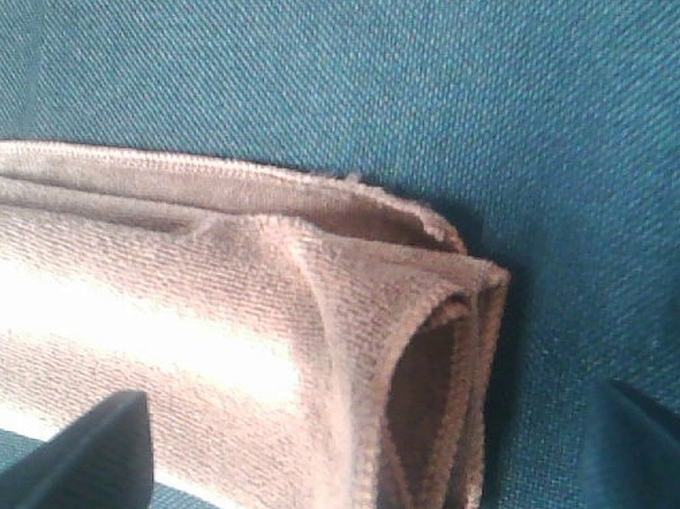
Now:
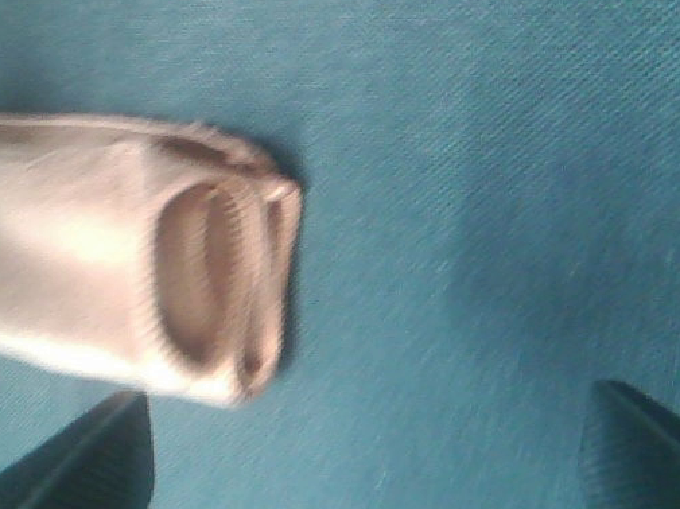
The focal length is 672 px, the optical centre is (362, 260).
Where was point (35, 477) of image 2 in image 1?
on the gripper
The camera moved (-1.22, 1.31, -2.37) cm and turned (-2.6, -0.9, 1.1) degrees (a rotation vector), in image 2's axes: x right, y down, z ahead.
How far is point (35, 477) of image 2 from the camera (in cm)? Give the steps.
In image 1: it moves with the camera, so can't triangulate
Depth by eye ≈ 8.7 cm
